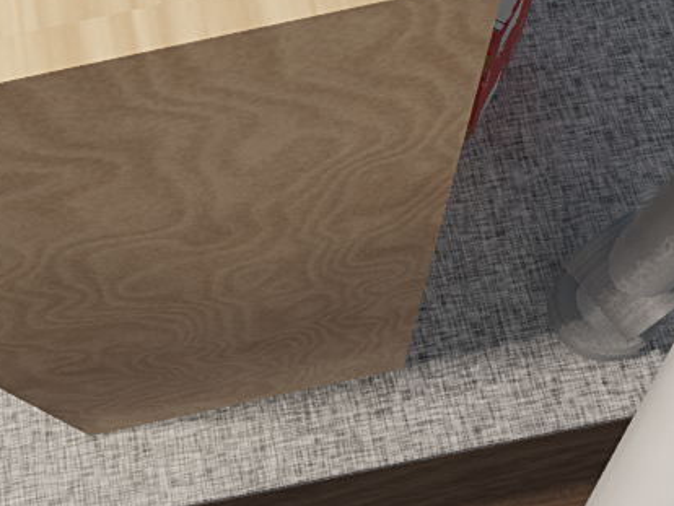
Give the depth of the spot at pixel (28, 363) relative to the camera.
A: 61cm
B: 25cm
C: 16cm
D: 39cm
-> A: 61cm
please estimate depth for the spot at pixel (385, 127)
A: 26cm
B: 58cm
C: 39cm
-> C: 39cm
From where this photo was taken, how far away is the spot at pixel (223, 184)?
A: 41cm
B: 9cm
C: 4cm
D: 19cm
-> A: 41cm
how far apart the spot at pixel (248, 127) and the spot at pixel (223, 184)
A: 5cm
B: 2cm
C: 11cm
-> A: 5cm
